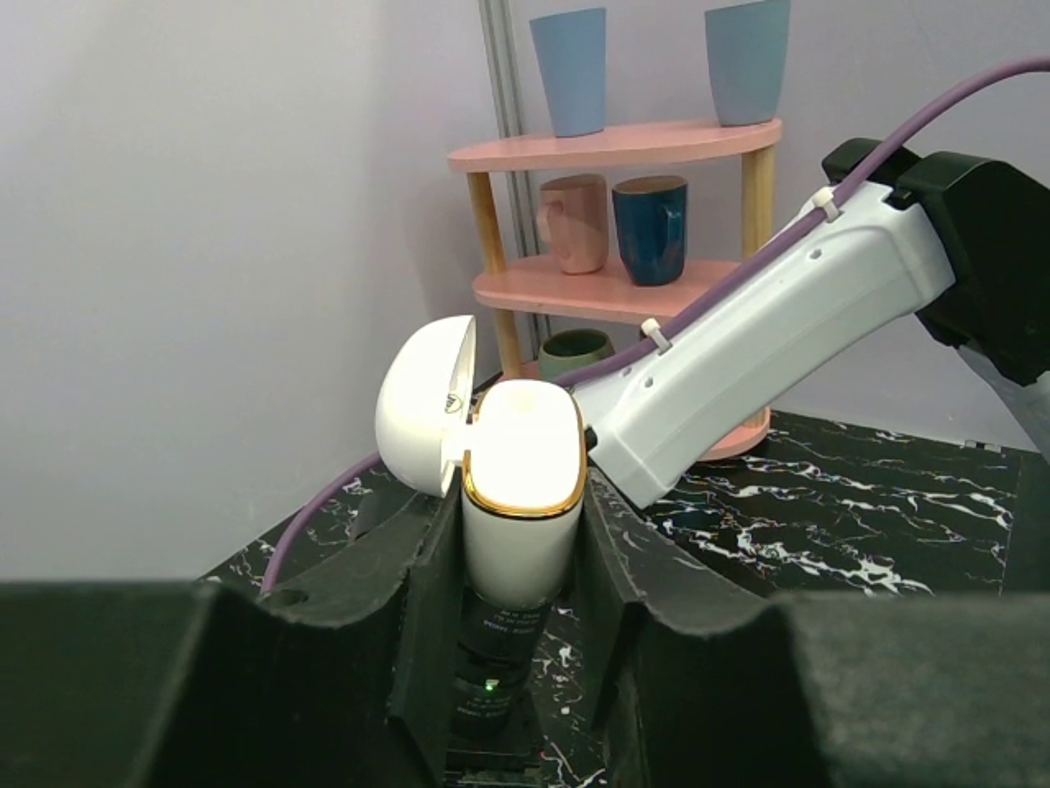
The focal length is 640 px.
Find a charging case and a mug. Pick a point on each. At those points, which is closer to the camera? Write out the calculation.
Charging case: pixel (519, 452), depth ≈ 12.0 cm
Mug: pixel (575, 212), depth ≈ 77.5 cm
Depths: 12.0 < 77.5
Closer to the camera: charging case
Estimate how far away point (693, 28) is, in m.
0.753
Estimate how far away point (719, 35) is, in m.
0.607
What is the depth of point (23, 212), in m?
0.527
